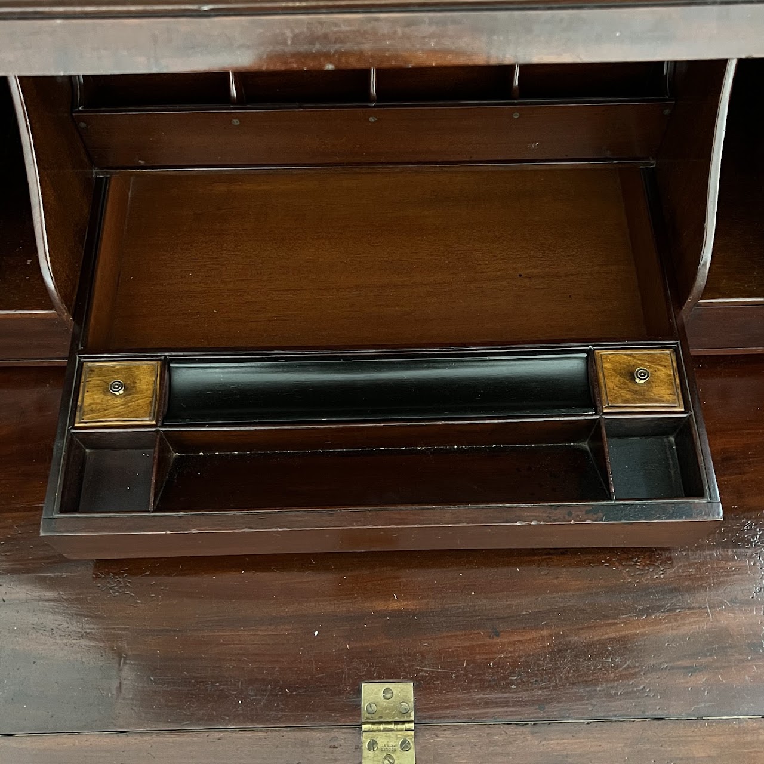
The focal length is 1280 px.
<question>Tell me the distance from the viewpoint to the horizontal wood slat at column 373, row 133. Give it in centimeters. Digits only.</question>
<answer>84.5</answer>
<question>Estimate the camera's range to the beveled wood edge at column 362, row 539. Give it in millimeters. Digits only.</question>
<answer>774</answer>
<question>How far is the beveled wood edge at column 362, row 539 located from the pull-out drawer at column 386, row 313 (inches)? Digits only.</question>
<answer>6.3</answer>
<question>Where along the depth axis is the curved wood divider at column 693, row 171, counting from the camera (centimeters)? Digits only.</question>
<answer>79.5</answer>
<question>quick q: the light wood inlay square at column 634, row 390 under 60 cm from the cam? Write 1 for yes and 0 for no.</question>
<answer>0</answer>
